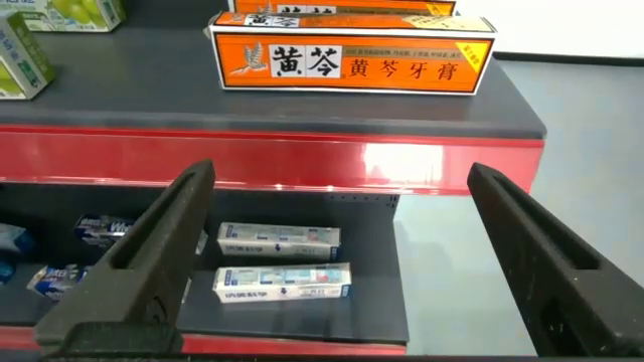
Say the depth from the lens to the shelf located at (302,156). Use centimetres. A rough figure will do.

Depth: 23 centimetres.

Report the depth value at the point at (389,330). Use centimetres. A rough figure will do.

Its depth is about 55 centimetres.

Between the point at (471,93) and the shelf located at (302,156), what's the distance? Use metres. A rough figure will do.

I get 0.13 metres.

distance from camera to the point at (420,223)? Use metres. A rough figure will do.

Approximately 1.60 metres.

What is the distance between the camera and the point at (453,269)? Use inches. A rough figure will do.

It's 59 inches away.

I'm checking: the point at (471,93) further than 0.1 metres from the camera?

yes

